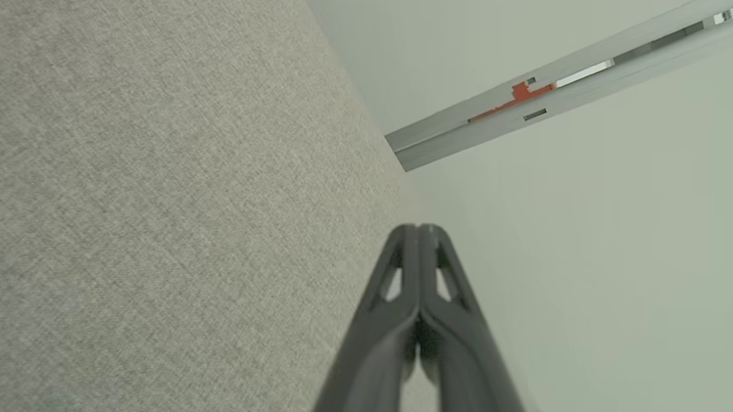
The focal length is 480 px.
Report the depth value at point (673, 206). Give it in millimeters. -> 738 mm.
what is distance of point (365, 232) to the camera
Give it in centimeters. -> That's 33.2 cm.
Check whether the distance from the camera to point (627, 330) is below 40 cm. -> No.
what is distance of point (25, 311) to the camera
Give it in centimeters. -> It's 14.6 cm away.
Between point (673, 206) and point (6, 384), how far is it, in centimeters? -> Close to 85.5 cm.
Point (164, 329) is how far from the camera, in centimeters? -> 18.1 cm or so.
